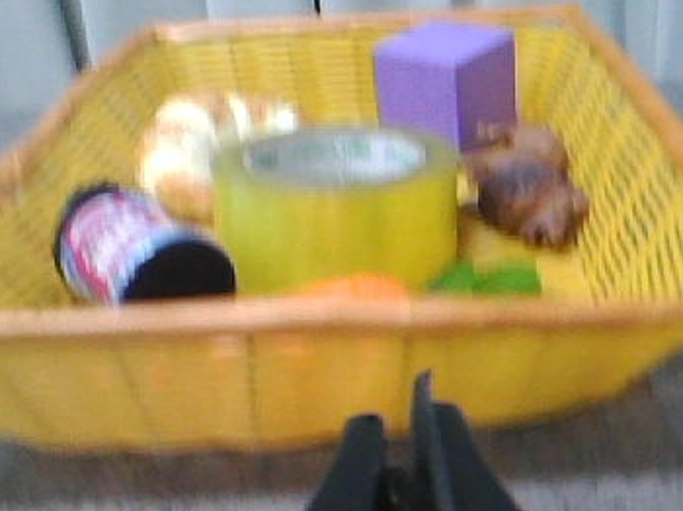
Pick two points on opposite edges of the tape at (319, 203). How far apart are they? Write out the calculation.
True size ≈ 10.2 cm
Edge pixels: (215, 213), (454, 204)
Size in the image = √((454 − 215)² + (213 − 204)²) = 239 px
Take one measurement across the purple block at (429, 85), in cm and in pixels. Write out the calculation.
True size ≈ 7.9 cm
Edge pixels: (377, 85), (514, 85)
Size in the image = 514 − 377 = 137 px
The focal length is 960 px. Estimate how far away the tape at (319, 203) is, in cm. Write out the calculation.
Distance from the camera = focal length × true size ÷ size in the image = 960 × 10.2 ÷ 239 = 41.0 cm
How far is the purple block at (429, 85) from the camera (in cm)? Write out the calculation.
Distance from the camera = focal length × true size ÷ size in the image = 960 × 7.9 ÷ 137 = 55.4 cm
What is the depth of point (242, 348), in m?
0.273
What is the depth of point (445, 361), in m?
0.282
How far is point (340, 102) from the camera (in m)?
0.620
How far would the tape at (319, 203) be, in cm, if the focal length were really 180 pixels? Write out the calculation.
Distance from the camera = focal length × true size ÷ size in the image = 180 × 10.2 ÷ 239 = 7.7 cm
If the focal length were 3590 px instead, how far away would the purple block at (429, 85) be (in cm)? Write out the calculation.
Distance from the camera = focal length × true size ÷ size in the image = 3590 × 7.9 ÷ 137 = 207.0 cm
